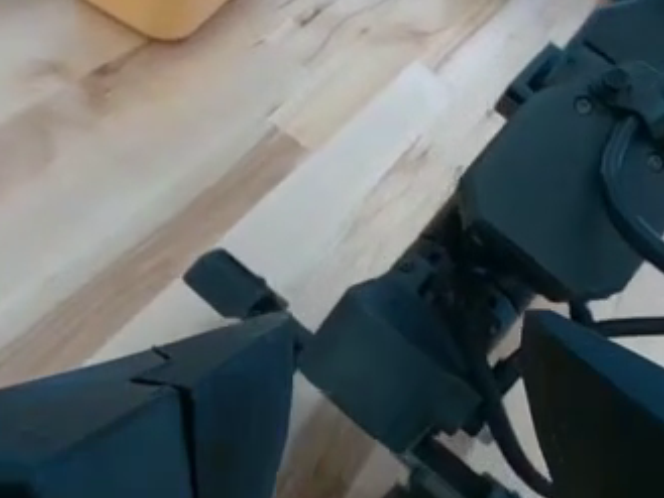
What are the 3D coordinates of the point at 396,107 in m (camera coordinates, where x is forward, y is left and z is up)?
(0.470, -0.047, 0.103)

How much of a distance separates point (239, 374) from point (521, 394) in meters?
0.323

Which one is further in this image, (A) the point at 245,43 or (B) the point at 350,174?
(A) the point at 245,43

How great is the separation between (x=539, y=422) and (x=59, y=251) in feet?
0.931

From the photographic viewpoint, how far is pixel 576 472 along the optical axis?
8.6 cm

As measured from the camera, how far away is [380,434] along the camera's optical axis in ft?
0.721

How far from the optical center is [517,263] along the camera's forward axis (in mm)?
208

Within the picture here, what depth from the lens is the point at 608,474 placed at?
0.077 m

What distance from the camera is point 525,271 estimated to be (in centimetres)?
21.0

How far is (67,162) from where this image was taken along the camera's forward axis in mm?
354

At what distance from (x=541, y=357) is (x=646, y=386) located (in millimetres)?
21

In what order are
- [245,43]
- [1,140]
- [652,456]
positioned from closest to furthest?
[652,456]
[1,140]
[245,43]

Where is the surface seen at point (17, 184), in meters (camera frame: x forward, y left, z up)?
(0.337, 0.161, 0.033)

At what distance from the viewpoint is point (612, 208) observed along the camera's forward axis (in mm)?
196

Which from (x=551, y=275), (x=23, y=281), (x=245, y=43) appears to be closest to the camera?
(x=551, y=275)

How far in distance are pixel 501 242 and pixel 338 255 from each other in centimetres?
18.3

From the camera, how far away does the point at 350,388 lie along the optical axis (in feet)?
0.725

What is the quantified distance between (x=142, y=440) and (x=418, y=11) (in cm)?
54.7

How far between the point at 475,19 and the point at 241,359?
0.554 meters

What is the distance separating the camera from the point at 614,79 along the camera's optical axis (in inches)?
8.10

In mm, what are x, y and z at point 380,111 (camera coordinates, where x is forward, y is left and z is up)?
(461, -35, 98)

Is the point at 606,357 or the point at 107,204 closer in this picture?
the point at 606,357

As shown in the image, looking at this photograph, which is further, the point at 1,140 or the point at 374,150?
the point at 374,150
